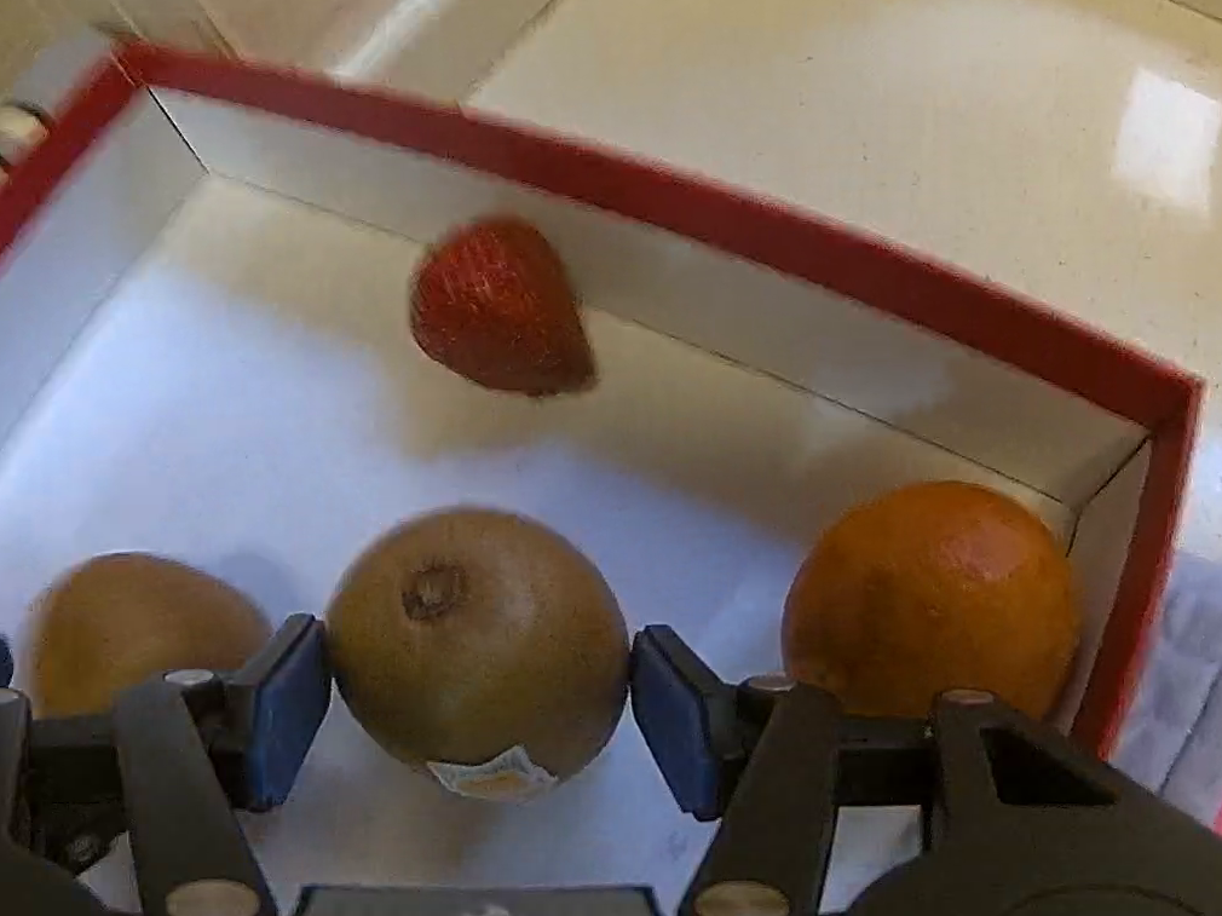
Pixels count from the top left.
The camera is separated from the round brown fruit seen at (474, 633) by 5 inches.
